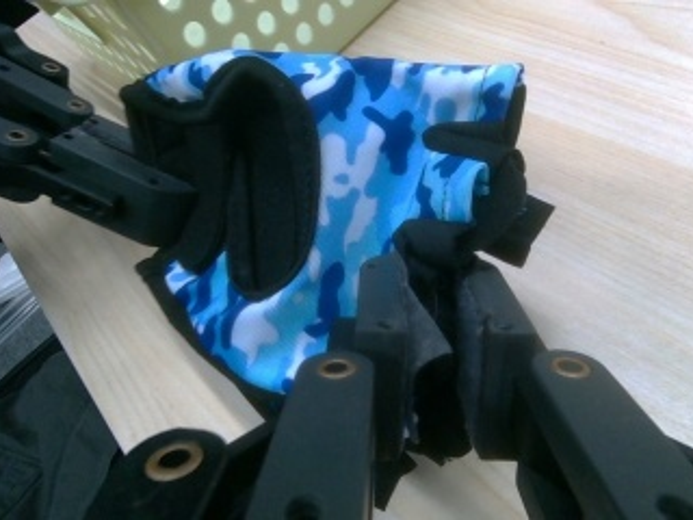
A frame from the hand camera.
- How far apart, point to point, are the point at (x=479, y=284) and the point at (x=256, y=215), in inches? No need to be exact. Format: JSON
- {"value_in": 3}
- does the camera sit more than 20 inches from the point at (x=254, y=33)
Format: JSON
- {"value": false}
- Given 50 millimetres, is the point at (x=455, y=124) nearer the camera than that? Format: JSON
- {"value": false}
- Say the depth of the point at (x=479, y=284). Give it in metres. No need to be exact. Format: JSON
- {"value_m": 0.08}
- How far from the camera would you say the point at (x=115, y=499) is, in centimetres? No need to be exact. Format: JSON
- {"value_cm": 5}
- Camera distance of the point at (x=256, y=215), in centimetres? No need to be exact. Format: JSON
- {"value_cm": 13}
